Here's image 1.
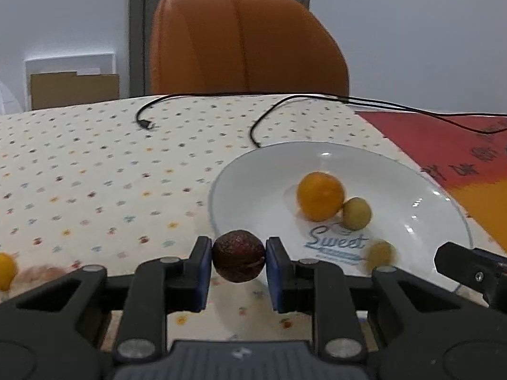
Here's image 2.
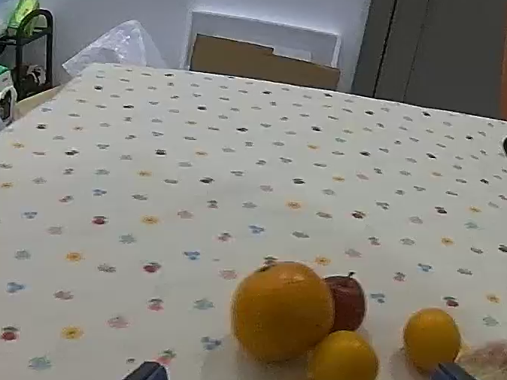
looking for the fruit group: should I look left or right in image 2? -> right
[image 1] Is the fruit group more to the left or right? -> left
